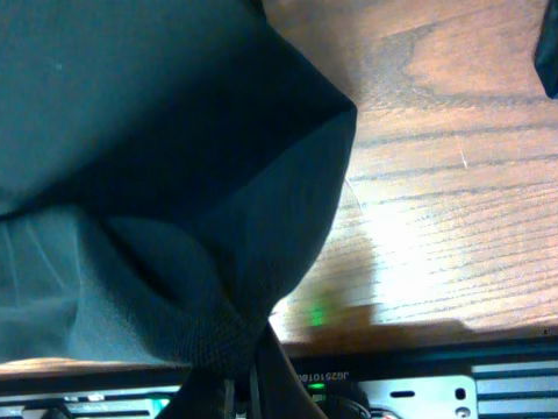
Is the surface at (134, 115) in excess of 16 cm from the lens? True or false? true
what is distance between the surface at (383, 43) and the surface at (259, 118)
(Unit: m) ~0.073 m
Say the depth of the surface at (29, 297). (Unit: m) ~0.258 m
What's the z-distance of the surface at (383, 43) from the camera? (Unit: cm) ~19.4 cm
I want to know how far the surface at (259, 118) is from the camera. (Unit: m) ~0.212 m
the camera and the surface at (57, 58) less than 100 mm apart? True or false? false
